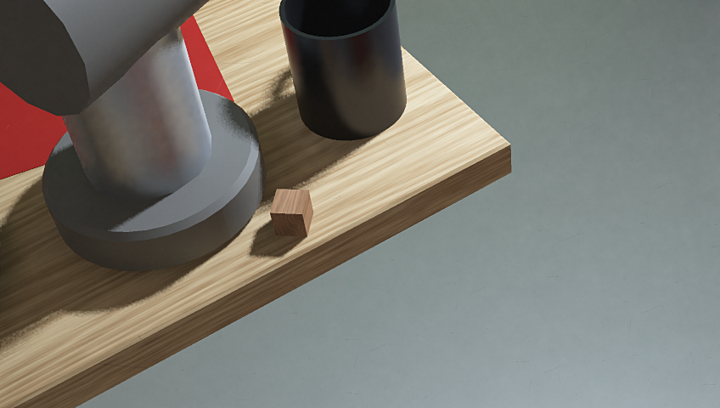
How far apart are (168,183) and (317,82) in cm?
11.7

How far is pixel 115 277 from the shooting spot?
26.85 inches

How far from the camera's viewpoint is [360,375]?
1729mm

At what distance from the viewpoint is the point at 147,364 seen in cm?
66.3

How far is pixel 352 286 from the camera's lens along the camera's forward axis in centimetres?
185.5

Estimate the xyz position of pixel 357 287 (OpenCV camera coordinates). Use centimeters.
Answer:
(-0.5, 13.8, 185.2)

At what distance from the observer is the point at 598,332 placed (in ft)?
5.685

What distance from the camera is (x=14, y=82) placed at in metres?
0.611

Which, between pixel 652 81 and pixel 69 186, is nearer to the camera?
pixel 69 186

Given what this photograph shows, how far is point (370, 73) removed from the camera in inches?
27.83

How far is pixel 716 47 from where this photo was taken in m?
2.164

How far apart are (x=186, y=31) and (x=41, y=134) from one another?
0.138 metres

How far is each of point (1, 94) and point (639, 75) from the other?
60.82 inches

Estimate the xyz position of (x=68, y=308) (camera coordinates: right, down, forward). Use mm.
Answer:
(-174, 62, 669)

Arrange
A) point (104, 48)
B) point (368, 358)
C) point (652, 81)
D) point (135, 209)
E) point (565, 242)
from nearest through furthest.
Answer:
point (104, 48)
point (135, 209)
point (368, 358)
point (565, 242)
point (652, 81)

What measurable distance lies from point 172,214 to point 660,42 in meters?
1.712

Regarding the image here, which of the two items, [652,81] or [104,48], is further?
[652,81]

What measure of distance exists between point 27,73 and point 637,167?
1524 millimetres

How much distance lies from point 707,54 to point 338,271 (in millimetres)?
854

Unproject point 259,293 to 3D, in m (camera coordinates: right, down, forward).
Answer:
(-0.061, 0.054, 0.680)

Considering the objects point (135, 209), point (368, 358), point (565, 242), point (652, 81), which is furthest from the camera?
point (652, 81)

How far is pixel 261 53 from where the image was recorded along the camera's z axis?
2.684 feet

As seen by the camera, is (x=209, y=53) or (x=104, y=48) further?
(x=209, y=53)
